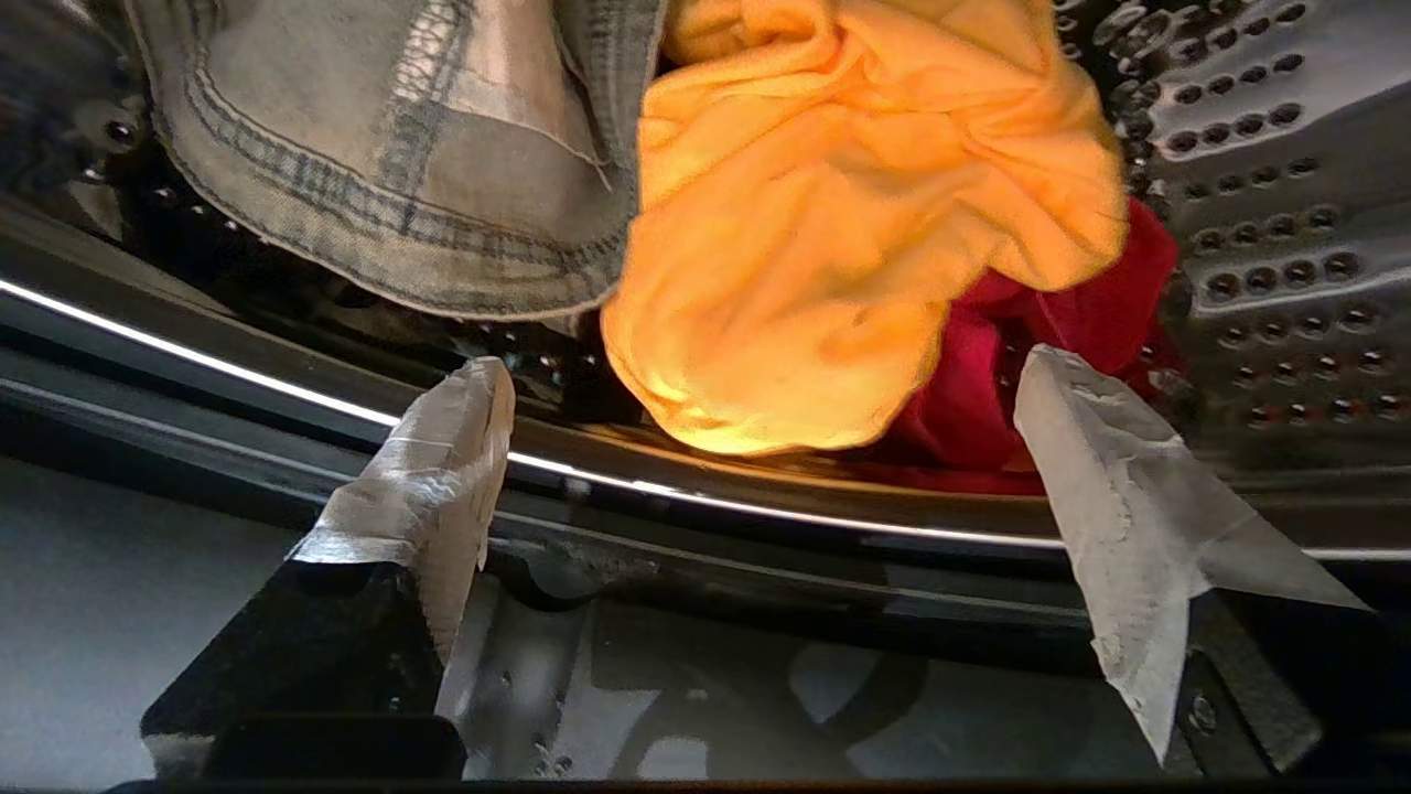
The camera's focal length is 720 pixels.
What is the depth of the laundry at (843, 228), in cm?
18.8
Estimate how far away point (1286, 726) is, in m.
0.065
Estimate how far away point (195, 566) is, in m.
0.164
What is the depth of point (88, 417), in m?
0.161
